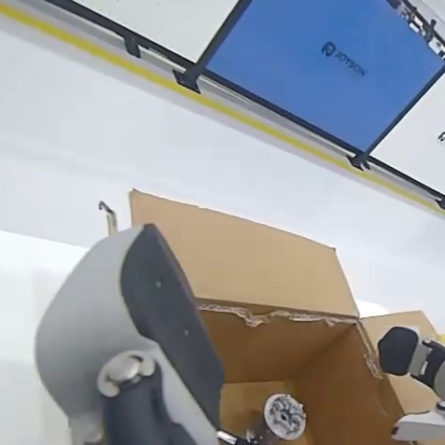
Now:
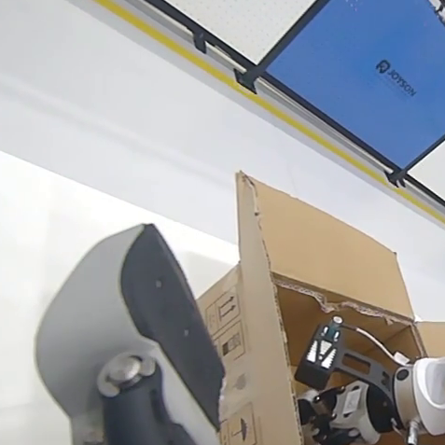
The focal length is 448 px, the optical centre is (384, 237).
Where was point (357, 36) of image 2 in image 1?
[298, 22]
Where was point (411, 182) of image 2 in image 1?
[376, 163]
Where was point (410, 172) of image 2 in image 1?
[373, 153]
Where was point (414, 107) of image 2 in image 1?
[367, 87]
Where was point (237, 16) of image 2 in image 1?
[166, 14]
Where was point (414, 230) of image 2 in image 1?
[384, 212]
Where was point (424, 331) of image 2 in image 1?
[370, 327]
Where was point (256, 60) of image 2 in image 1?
[194, 58]
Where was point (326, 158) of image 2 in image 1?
[284, 150]
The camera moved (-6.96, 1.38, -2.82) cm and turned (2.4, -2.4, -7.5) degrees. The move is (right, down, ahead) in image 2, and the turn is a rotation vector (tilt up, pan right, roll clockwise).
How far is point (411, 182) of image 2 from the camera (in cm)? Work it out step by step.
Match in image 1: (376, 163)
Lens distortion: small
With the camera's turn undone = (376, 163) rotated by (-2.4, 2.4, 7.5) degrees = (403, 183)
Parallax in x = 403 - 411 = -8 px, too small to triangulate
Estimated depth: about 365.4 cm
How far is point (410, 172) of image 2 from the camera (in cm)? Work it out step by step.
Match in image 1: (373, 153)
Lens distortion: small
With the camera's turn undone = (373, 153) rotated by (-2.4, 2.4, 7.5) degrees = (401, 173)
Parallax in x = 401 - 410 = -9 px, too small to triangulate
Estimated depth: about 354.6 cm
